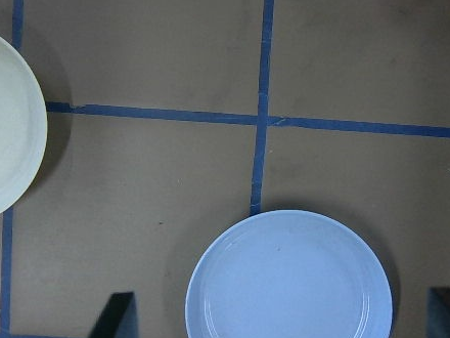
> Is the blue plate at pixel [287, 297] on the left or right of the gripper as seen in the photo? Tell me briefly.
Right for the blue plate at pixel [287, 297].
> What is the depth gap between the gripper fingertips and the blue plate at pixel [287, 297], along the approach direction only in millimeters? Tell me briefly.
312 mm forward.
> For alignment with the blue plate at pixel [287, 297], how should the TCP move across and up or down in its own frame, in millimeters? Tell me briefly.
Shift 31 mm right and 146 mm down.
